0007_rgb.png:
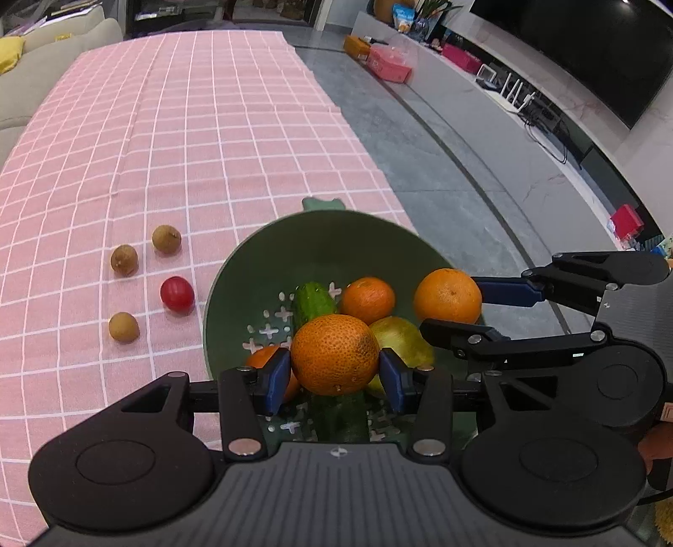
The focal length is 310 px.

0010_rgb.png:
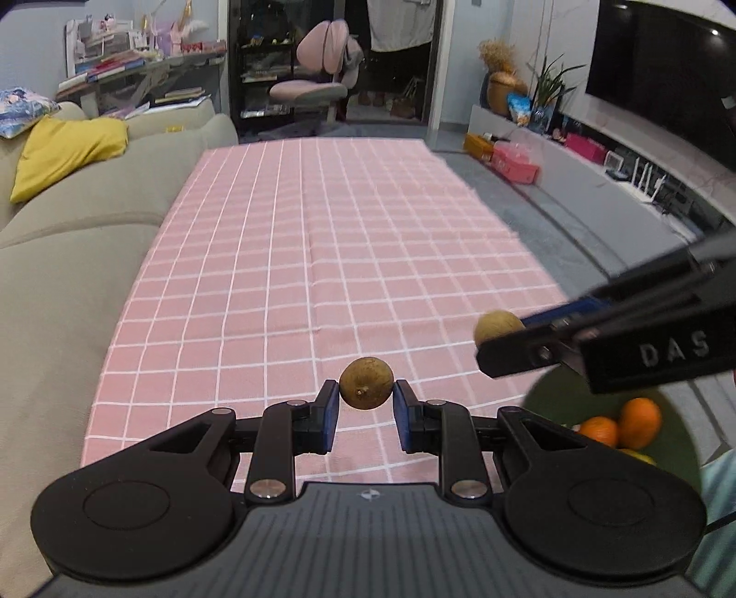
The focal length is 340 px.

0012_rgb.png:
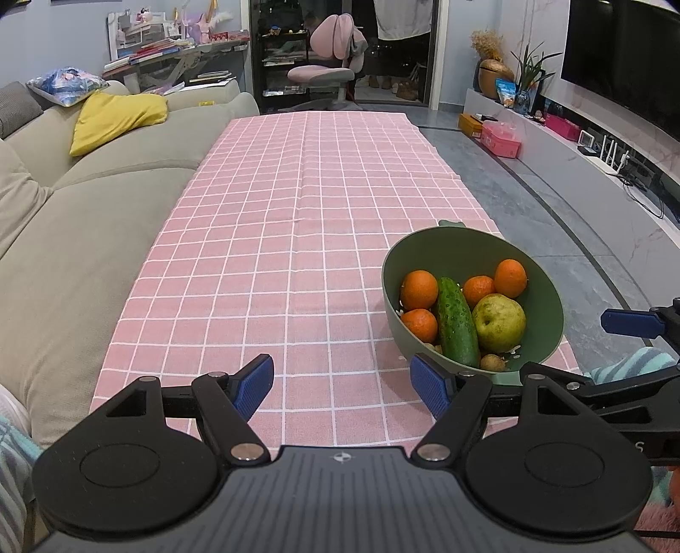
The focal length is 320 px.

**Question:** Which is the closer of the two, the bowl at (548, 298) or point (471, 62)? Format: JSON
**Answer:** {"result": "bowl at (548, 298)"}

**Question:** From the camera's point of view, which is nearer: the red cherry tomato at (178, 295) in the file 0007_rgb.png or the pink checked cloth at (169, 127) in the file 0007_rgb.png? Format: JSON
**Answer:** {"result": "red cherry tomato"}

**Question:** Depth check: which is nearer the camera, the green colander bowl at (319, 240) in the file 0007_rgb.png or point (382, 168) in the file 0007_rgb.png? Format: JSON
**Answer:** {"result": "green colander bowl at (319, 240) in the file 0007_rgb.png"}

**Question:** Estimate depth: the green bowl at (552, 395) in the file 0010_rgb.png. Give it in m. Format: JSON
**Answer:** {"result_m": 0.238}

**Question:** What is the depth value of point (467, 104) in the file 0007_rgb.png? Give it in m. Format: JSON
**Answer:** {"result_m": 1.364}

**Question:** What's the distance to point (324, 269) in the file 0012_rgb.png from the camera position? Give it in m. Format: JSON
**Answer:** {"result_m": 0.409}

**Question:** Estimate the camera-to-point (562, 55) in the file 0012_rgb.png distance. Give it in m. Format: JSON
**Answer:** {"result_m": 1.254}

